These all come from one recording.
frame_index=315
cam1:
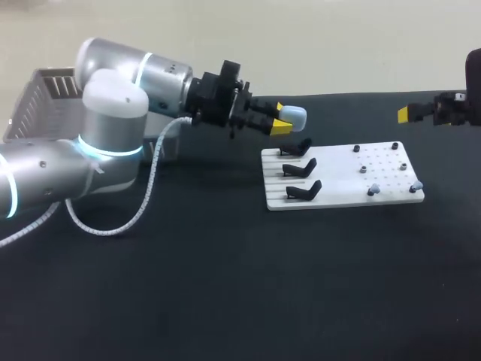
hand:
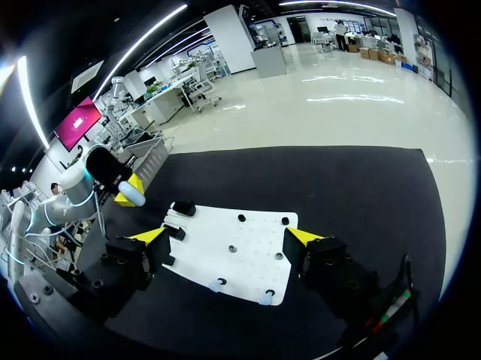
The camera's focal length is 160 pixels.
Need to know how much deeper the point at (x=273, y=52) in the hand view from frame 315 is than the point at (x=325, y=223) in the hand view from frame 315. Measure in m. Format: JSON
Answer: {"estimate_m": 2.4}
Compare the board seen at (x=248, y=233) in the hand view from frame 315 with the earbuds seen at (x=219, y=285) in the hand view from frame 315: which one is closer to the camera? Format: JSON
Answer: {"estimate": "earbuds"}
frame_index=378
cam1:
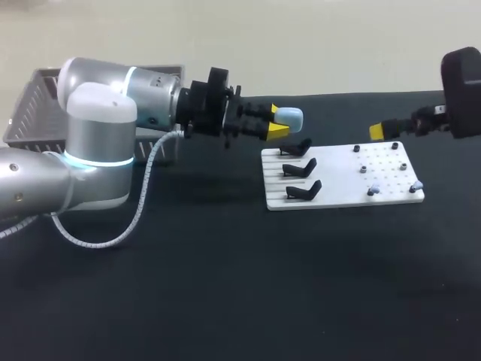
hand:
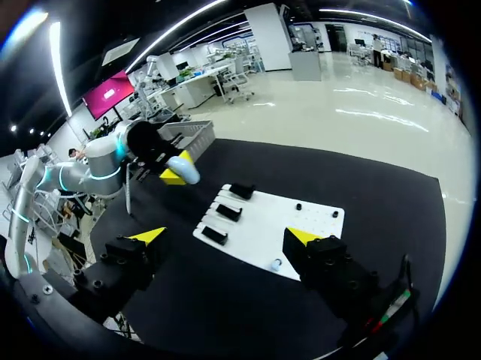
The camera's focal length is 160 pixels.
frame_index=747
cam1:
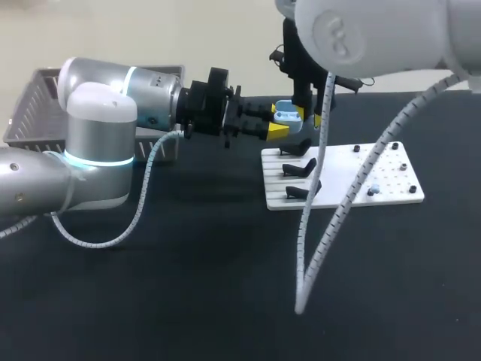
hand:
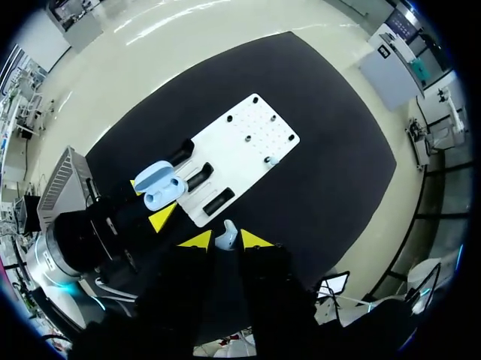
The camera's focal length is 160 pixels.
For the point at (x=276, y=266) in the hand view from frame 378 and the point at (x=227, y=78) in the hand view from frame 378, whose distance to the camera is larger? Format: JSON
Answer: {"estimate": "point at (x=227, y=78) in the hand view from frame 378"}
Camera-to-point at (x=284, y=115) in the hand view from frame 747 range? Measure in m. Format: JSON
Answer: {"estimate_m": 0.4}
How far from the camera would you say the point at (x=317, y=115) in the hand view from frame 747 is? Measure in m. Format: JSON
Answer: {"estimate_m": 0.4}
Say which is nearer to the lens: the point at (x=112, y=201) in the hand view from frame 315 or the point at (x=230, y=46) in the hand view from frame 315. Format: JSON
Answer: {"estimate": "point at (x=112, y=201) in the hand view from frame 315"}
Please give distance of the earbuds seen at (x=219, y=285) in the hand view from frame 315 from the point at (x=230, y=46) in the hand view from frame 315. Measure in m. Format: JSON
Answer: {"estimate_m": 5.4}
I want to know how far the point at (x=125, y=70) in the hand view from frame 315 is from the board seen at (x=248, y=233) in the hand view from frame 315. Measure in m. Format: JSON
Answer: {"estimate_m": 6.9}
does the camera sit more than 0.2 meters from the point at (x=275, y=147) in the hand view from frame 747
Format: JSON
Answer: {"estimate": true}
